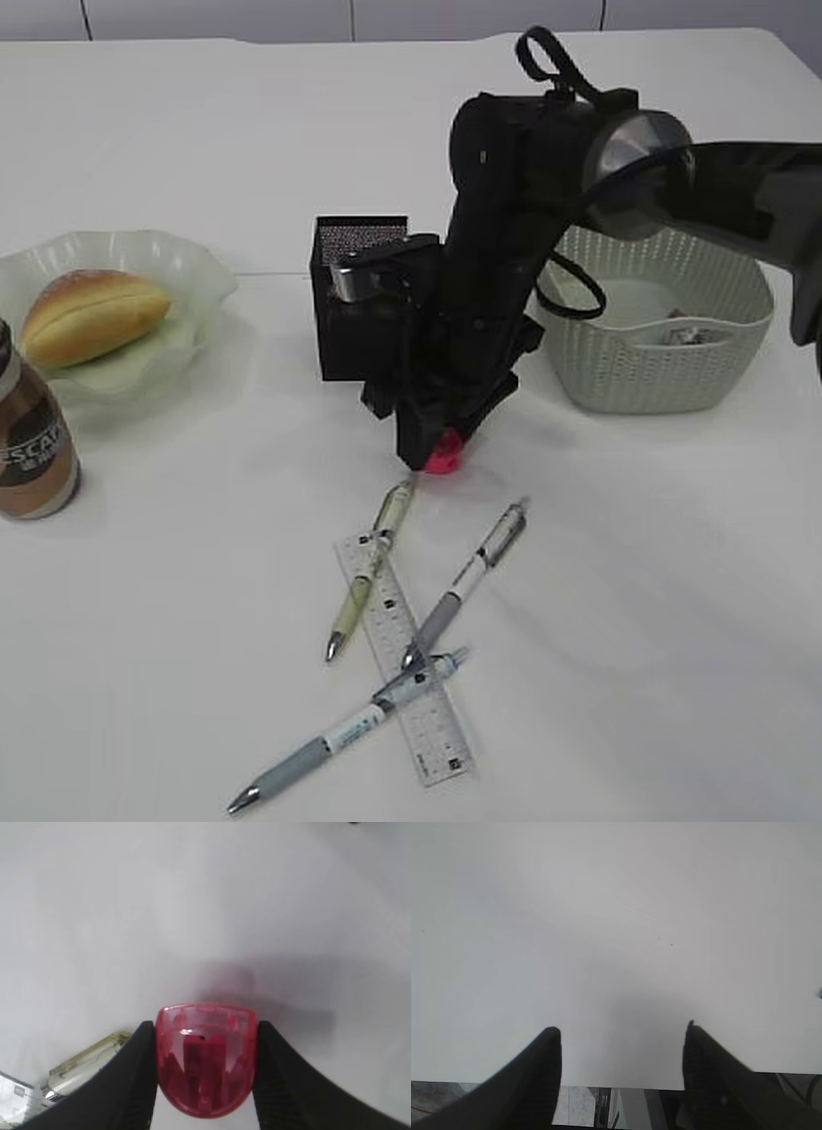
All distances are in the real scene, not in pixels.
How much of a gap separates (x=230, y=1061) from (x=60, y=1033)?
0.285 feet

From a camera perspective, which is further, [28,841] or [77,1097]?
[28,841]

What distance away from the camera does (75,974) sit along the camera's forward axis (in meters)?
0.14

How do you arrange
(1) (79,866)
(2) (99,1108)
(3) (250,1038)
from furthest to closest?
(1) (79,866), (3) (250,1038), (2) (99,1108)

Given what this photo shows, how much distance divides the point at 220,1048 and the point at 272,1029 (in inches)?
0.77

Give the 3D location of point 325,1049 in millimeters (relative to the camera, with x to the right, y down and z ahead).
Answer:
(49, 36, 133)

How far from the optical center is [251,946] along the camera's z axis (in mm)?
129

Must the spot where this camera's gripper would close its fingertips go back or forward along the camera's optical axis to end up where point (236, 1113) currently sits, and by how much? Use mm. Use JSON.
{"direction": "forward", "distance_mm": 24}

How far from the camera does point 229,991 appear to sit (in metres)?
0.13

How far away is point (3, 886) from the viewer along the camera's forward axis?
14.1cm

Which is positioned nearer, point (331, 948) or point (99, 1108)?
point (99, 1108)

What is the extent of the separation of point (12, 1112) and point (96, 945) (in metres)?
0.09

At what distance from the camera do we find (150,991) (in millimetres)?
140

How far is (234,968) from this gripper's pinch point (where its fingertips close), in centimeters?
2.9

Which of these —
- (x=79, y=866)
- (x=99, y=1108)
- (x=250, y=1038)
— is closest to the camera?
(x=99, y=1108)

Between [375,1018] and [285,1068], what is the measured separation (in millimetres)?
63

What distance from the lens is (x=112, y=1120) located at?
6.2 centimetres

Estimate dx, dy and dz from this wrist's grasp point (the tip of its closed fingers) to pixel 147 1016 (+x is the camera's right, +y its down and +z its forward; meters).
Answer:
(-0.026, -0.002, 0.021)

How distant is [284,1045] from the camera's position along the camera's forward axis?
0.10m

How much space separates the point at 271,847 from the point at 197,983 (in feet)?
0.20

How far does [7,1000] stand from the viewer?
0.498ft

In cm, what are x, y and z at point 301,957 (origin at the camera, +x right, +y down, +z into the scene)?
(3.8, -0.2, 12.7)

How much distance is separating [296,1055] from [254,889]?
0.215ft

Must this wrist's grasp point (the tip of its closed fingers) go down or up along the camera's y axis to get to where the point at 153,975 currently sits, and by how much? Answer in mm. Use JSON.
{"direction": "up", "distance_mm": 20}

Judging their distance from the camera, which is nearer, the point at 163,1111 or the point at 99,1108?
the point at 99,1108

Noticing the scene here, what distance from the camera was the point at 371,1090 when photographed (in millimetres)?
133

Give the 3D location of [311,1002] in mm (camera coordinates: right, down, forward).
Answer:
(43, 16, 130)
